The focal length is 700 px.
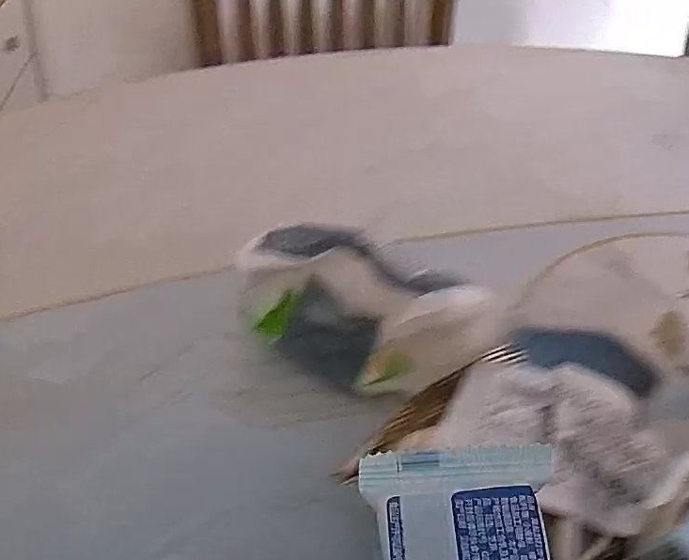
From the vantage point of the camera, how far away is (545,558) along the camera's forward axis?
143mm

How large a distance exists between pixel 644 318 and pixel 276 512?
21.0 cm

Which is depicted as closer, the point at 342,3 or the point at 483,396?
the point at 483,396

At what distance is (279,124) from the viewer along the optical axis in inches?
20.51

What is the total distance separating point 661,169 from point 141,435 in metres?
0.386

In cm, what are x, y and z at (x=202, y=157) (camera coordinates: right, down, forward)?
(-10.0, -8.8, 48.6)

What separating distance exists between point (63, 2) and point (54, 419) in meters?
1.041

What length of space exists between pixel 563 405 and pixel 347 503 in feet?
0.299

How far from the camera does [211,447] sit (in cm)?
28.9

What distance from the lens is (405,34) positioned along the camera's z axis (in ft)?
4.070

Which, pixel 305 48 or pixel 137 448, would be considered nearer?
pixel 137 448

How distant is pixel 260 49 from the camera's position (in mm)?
1221

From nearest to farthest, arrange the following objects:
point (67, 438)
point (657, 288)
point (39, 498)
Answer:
point (39, 498), point (67, 438), point (657, 288)

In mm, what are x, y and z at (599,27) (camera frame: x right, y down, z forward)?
(493, -542, 1334)

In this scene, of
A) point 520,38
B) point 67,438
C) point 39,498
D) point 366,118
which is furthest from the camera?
point 520,38

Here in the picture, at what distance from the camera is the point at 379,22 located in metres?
1.229

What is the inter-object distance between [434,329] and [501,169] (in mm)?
227

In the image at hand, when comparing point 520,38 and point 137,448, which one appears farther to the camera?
point 520,38

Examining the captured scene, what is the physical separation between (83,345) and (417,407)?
18.8cm

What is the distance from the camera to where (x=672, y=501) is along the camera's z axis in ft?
0.645

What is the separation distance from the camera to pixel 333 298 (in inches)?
11.66

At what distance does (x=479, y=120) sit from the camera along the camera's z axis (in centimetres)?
51.9

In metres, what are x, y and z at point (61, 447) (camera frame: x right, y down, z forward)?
(-0.129, 0.068, 0.293)
